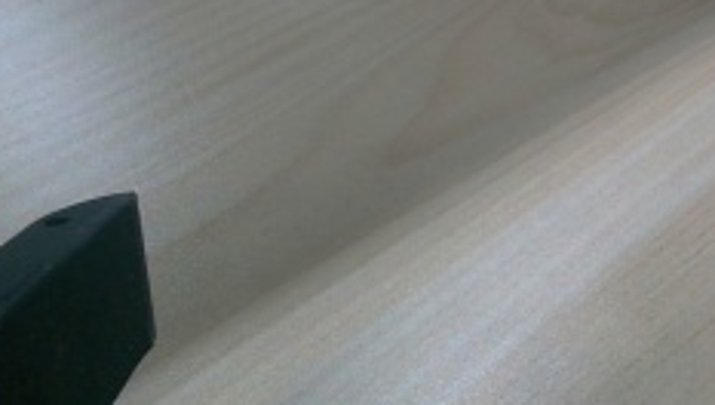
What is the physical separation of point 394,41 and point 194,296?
0.311ft

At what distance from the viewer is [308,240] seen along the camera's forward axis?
0.491 feet

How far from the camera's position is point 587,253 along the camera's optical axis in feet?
0.47

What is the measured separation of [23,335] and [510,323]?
91mm

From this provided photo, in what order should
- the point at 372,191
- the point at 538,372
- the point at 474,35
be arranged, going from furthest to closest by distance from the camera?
the point at 474,35 > the point at 372,191 > the point at 538,372

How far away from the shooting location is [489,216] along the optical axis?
15.1 cm

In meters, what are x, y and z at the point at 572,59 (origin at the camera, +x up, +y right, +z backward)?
(0.041, 0.061, -0.183)

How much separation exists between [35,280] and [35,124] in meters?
0.12

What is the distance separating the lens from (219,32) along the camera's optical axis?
20.1 centimetres

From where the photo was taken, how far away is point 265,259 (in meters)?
0.15

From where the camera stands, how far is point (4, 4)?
0.709 feet

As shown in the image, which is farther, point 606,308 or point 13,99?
point 13,99

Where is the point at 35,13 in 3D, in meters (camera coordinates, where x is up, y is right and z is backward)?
(0.059, -0.100, -0.212)

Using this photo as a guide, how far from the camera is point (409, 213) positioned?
0.15 metres

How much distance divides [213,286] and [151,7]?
0.356ft

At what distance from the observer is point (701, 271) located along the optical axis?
5.40 inches

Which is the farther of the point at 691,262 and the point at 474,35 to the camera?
the point at 474,35

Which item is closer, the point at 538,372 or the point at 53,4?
the point at 538,372

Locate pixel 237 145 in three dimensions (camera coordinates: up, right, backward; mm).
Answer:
(14, -30, -170)

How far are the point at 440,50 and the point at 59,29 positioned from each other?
115 millimetres

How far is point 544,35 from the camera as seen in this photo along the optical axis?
0.19 metres

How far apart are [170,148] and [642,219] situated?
115mm

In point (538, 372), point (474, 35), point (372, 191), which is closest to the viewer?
point (538, 372)
